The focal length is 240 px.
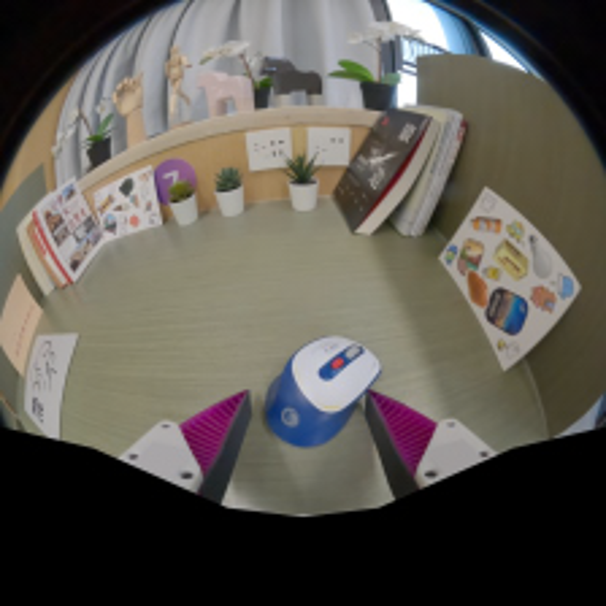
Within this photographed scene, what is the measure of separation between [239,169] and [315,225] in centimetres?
20.7

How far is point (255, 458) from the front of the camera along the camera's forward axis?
162mm

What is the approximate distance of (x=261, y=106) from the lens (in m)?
0.429

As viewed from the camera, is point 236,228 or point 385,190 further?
point 236,228

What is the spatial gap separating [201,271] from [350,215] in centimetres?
26.5

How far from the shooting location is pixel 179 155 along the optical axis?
0.371 metres

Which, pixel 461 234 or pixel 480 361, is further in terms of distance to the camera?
pixel 461 234

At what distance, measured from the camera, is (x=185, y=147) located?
1.181 ft

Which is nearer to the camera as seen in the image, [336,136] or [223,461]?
[223,461]

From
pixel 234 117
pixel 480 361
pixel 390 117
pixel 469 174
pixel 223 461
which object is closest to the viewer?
pixel 223 461

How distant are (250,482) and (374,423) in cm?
11.5

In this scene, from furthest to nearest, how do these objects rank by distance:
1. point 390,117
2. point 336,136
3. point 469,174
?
point 336,136, point 390,117, point 469,174

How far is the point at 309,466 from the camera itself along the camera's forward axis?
15.7 centimetres

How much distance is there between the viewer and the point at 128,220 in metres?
0.430

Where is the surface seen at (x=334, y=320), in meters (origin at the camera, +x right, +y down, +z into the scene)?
(0.034, 0.020, 0.258)

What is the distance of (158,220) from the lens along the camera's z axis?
44.7 cm

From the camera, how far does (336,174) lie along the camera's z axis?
451mm

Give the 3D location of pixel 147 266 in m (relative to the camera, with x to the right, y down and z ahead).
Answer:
(-0.274, -0.063, 0.347)

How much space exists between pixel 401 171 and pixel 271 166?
0.259 m

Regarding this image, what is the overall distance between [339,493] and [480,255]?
0.323 meters

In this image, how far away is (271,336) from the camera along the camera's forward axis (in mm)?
247

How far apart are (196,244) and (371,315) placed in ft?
1.025

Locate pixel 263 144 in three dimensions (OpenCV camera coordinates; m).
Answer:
(-0.077, -0.307, 0.383)
